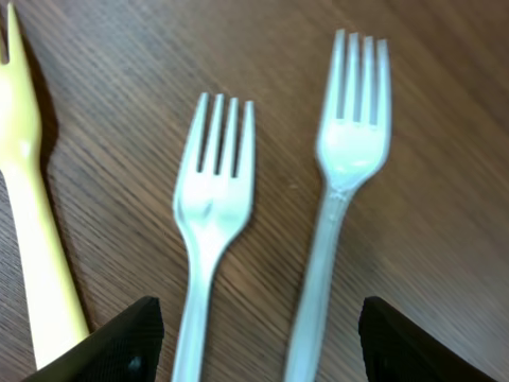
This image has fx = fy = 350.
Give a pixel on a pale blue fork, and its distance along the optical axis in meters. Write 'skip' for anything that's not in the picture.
(209,213), 0.13 meters
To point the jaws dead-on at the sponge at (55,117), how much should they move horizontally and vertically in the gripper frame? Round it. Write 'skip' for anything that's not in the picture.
skip
